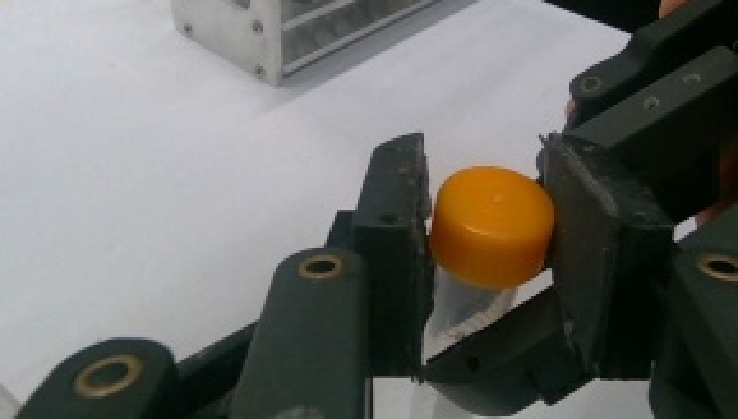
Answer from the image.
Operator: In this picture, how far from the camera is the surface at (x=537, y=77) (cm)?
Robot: 38.2 centimetres
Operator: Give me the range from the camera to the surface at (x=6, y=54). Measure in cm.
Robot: 35.8 centimetres
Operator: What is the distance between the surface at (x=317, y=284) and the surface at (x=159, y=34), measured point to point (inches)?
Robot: 14.6 inches
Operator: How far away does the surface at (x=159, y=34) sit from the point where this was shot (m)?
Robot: 0.388 metres
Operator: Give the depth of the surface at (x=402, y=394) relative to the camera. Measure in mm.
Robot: 219 millimetres
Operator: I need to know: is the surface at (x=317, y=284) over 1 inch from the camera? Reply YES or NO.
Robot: YES
